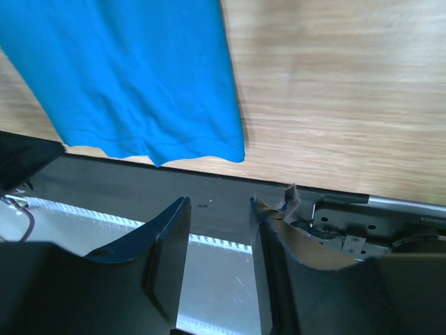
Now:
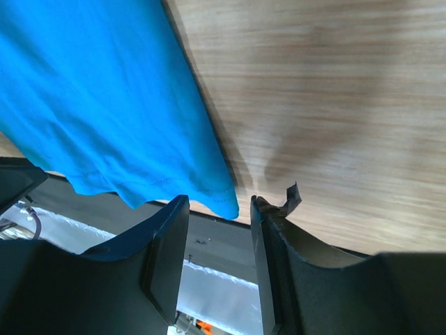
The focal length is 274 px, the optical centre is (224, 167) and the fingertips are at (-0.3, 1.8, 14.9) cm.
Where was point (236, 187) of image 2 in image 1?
[244, 140]
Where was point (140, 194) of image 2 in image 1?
[164, 155]
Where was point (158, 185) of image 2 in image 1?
[183, 143]
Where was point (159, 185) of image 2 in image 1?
[183, 143]
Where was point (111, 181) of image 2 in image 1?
[144, 142]
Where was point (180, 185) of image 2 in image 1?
[200, 142]
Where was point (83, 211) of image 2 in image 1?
[90, 193]
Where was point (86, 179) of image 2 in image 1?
[120, 143]
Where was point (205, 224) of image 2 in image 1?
[209, 184]
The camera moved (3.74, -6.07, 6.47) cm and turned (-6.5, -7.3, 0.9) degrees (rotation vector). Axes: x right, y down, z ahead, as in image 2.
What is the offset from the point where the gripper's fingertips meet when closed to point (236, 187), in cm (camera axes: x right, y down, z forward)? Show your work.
In image 1: (244, 140)
Lens distortion: small
With the camera's turn undone = (244, 140) rotated by (6.5, 7.3, -0.9) degrees = (280, 107)
Shift in y = 107 - 187 = -80 px
Pixels from centre = 107 - 167 = -60 px
Depth = (focal length * move down - pixels from centre * move ahead) / shift = (274 * (-6.07) - (-60) * 6.47) / (-80) = (-1663.18 - (-388.2)) / (-80) = -1274.98 / (-80) = 15.9 cm
Right of the camera = (x - centre x) * depth / focal length = (236 - 224) * 15.9 / 274 = 0.7 cm
Down from the camera = (y - centre y) * depth / focal length = (187 - 167) * 15.9 / 274 = 1.2 cm
From the fingertips = (right, down, depth) - fingertips = (0.7, 1.2, 15.9) - (-0.3, 1.8, 14.9) = (1.0, -0.6, 1.0) cm
Between the fingers? maybe
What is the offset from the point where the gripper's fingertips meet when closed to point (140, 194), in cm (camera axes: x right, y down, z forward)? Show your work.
In image 1: (164, 155)
Lens distortion: small
With the camera's turn undone = (164, 155) rotated by (6.5, 7.3, -0.9) degrees = (199, 125)
Shift in y = 125 - 194 = -69 px
Pixels from centre = 125 - 167 = -42 px
Depth = (focal length * move down - pixels from centre * move ahead) / shift = (274 * (-6.07) - (-42) * 6.47) / (-69) = (-1663.18 - (-271.74)) / (-69) = -1391.44 / (-69) = 20.2 cm
Right of the camera = (x - centre x) * depth / focal length = (140 - 224) * 20.2 / 274 = -6.2 cm
Down from the camera = (y - centre y) * depth / focal length = (194 - 167) * 20.2 / 274 = 2.0 cm
From the fingertips = (right, down, depth) - fingertips = (-6.2, 2.0, 20.2) - (-0.3, 1.8, 14.9) = (-5.9, 0.2, 5.3) cm
Between the fingers? no
